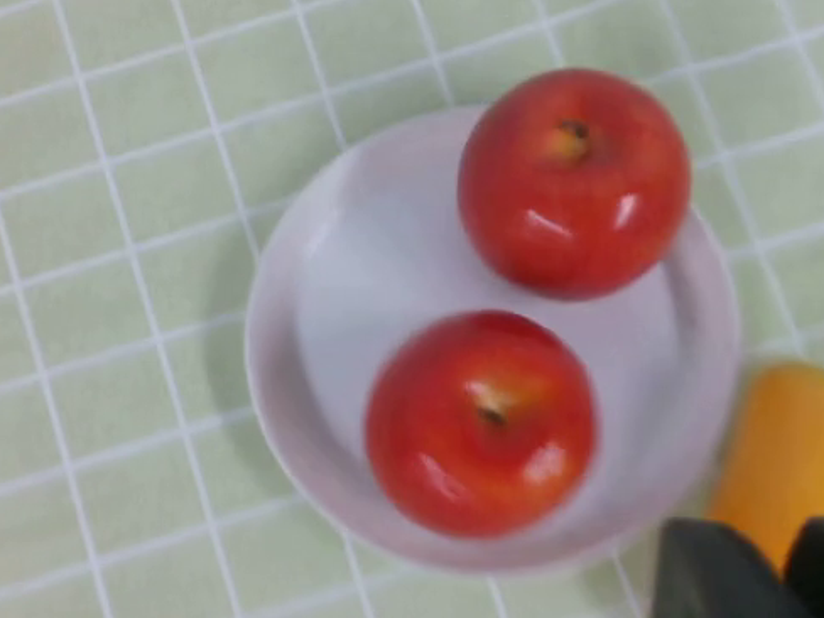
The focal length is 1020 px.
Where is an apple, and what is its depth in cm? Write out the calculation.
Position in the image: (480, 421)
Edges: (367, 425), (596, 425)
Apparent span = 596 - 367 = 229 px
Actual span ≈ 7.7 cm
Distance from the camera = focal length * actual span / apparent span = 1020 * 7.7 / 229 = 34.3 cm
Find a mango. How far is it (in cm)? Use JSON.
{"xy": [804, 453], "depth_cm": 33.9}
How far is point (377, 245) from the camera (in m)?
0.411
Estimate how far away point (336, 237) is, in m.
0.408
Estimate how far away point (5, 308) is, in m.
0.418
